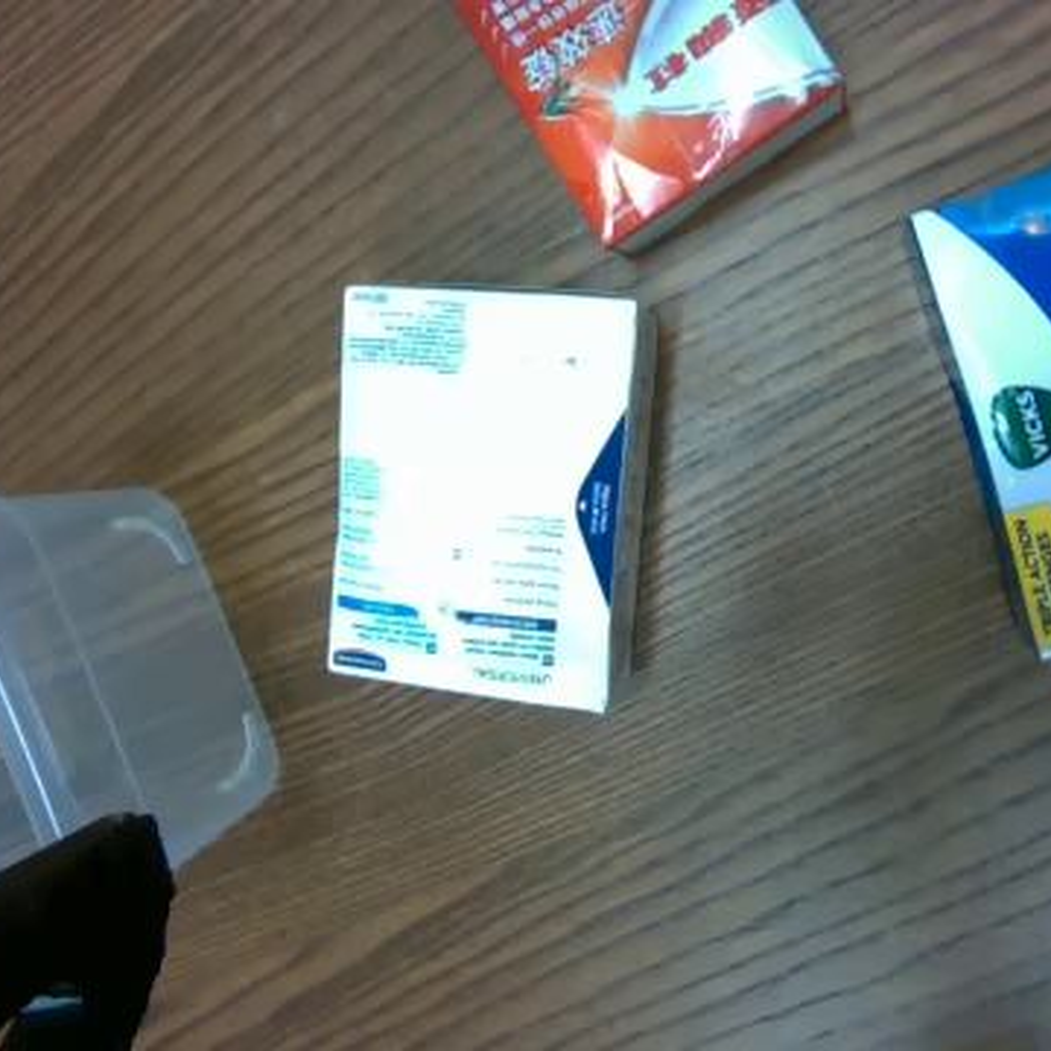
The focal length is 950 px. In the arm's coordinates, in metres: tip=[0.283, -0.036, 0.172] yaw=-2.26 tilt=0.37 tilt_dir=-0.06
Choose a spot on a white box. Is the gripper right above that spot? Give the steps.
White box: pixel (489, 491)
Spot straight below the gripper: (751, 561)
Gap right in the image ~ -0.066 m
Gap up in the image ~ 0.021 m
Image right, in the arm's axes = (cos(yaw), sin(yaw)) = (cos(-2.26), sin(-2.26)) = (-0.636, -0.772)
Image up, in the arm's axes = (-sin(yaw), cos(yaw)) = (0.772, -0.636)
Move = gap right * image right + gap up * image up = -0.066 * (-0.636, -0.772) + 0.021 * (0.772, -0.636) = (0.058, 0.038) m
Target = tip + move = (0.283, -0.036) + (0.058, 0.038) = (0.341, 0.002) m
Length of the move = sqrt(0.058**2 + 0.038**2) = 0.069 m
Lined up (within 0.02 m)? 0.069 >= 0.02, so no
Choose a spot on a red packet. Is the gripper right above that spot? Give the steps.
Red packet: pixel (658, 89)
Spot straight below the gripper: (751, 561)
Gap right in the image ~ -0.024 m
Gap up in the image ~ 0.122 m
Image right, in the arm's axes = (cos(yaw), sin(yaw)) = (cos(-2.26), sin(-2.26)) = (-0.636, -0.772)
Image up, in the arm's axes = (-sin(yaw), cos(yaw)) = (0.772, -0.636)
Move = gap right * image right + gap up * image up = -0.024 * (-0.636, -0.772) + 0.122 * (0.772, -0.636) = (0.109, -0.059) m
Target = tip + move = (0.283, -0.036) + (0.109, -0.059) = (0.392, -0.095) m
Length of the move = sqrt(0.109**2 + (-0.059)**2) = 0.124 m
Lined up (within 0.02 m)? 0.124 >= 0.02, so no
